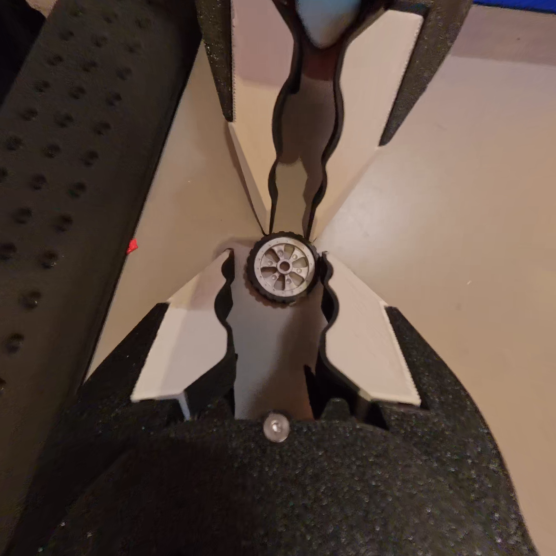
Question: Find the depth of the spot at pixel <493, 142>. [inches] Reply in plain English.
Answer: The spot at pixel <493, 142> has a depth from the camera of 7.1 inches.

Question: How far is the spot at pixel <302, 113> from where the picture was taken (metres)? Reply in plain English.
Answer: The camera is separated from the spot at pixel <302, 113> by 0.178 metres.

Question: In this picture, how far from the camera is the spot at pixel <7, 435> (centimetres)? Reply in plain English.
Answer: Looking through the camera, the spot at pixel <7, 435> is about 11.2 centimetres away.

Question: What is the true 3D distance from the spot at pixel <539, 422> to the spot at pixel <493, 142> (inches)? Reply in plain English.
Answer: A string stretched from the spot at pixel <539, 422> to the spot at pixel <493, 142> would measure 7.7 inches.

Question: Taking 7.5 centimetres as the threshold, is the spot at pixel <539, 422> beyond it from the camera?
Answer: yes

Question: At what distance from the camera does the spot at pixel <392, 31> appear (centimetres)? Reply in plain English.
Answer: The z-distance from the camera to the spot at pixel <392, 31> is 8.4 centimetres.

